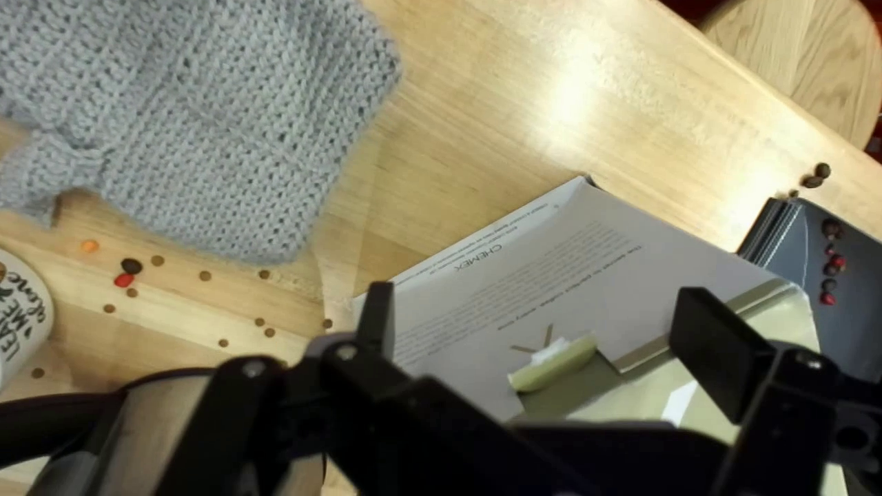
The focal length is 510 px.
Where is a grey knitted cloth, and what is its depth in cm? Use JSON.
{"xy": [197, 102], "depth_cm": 22.2}
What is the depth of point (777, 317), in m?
0.158
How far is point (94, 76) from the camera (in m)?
0.222
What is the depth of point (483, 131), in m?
0.281
